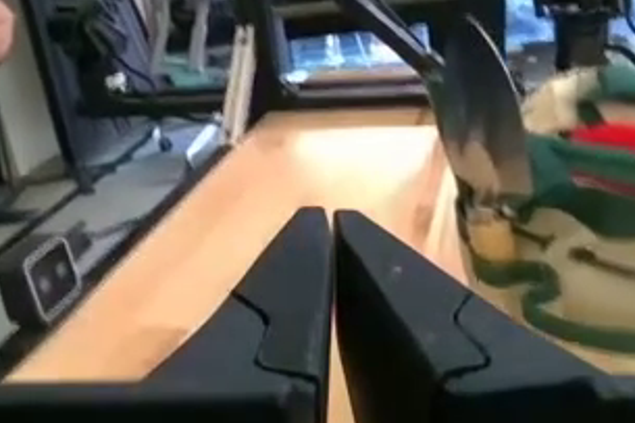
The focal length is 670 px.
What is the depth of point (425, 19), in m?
1.171
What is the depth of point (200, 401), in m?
0.034
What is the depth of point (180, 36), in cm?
278.4
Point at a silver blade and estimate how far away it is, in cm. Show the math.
Position in the image: (477, 105)
Edges: (458, 30), (500, 199)
Span in pixels = sqrt((500 - 458)^2 + (199 - 30)^2) = 174 px
Real span: about 7.1 cm
Distance from the camera = focal length * real span / span in pixels = 670 * 7.1 / 174 = 27.3 cm
